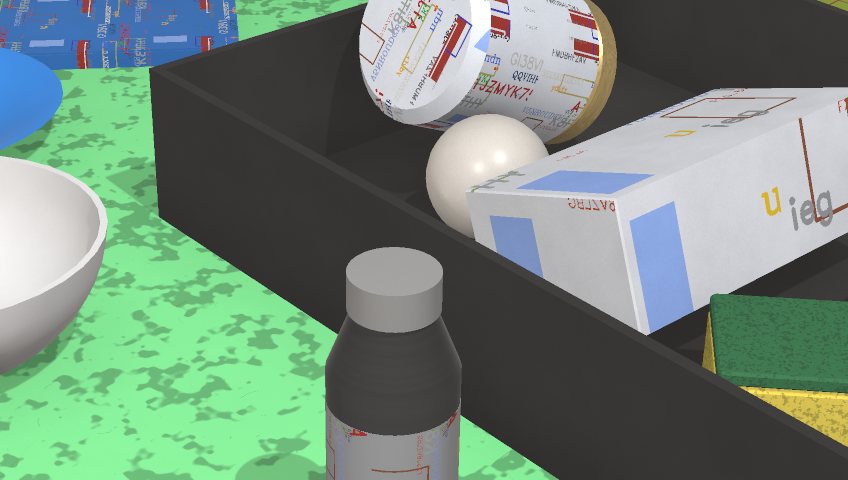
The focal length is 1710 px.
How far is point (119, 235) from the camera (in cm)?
77.8
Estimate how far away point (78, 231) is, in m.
0.708
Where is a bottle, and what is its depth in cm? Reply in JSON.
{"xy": [393, 374], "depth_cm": 52.4}
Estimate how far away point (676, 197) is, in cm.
65.7
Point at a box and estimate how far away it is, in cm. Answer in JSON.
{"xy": [677, 202], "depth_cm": 65.8}
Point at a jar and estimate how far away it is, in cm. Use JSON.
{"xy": [489, 62], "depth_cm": 75.1}
